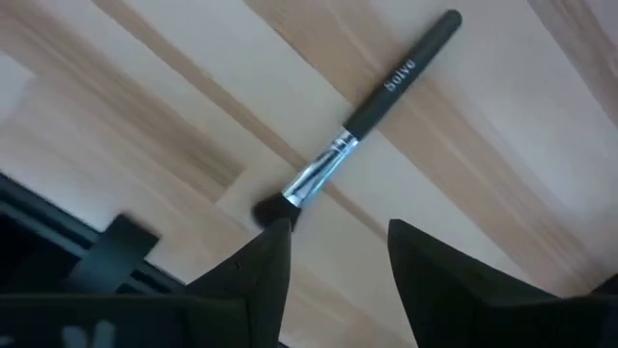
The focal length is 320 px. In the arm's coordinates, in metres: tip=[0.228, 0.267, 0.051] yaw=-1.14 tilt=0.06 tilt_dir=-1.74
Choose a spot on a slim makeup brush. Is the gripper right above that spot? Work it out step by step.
Slim makeup brush: at (282, 206)
Spot straight below the gripper: (325, 171)
Offset right in the picture ≈ -0.023 m
Offset up in the picture ≈ -0.020 m
Picture right, in the arm's axes = (cos(yaw), sin(yaw)) = (cos(-1.14), sin(-1.14)) = (0.418, -0.909)
Picture up, in the arm's axes = (-sin(yaw), cos(yaw)) = (0.909, 0.418)
Move = offset right · picture right + offset up · picture up = -0.023 · (0.418, -0.909) + (-0.020) · (0.909, 0.418) = (-0.028, 0.013) m
Goal = tip + move = (0.228, 0.267) + (-0.028, 0.013) = (0.200, 0.280) m
Distance to move = √((-0.028)² + 0.013²) = 0.031 m
Lined up (within 0.02 m)? 0.031 ≥ 0.02, so no
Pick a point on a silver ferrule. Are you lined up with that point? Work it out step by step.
Silver ferrule: at (303, 188)
Spot straight below the gripper: (325, 171)
Offset right in the picture ≈ -0.011 m
Offset up in the picture ≈ -0.010 m
Picture right, in the arm's axes = (cos(yaw), sin(yaw)) = (cos(-1.14), sin(-1.14)) = (0.418, -0.909)
Picture up, in the arm's axes = (-sin(yaw), cos(yaw)) = (0.909, 0.418)
Move = offset right · picture right + offset up · picture up = -0.011 · (0.418, -0.909) + (-0.010) · (0.909, 0.418) = (-0.014, 0.006) m
Goal = tip + move = (0.228, 0.267) + (-0.014, 0.006) = (0.214, 0.273) m
Distance to move = √((-0.014)² + 0.006²) = 0.015 m
Lined up (within 0.02 m)? 0.015 < 0.02, so yes
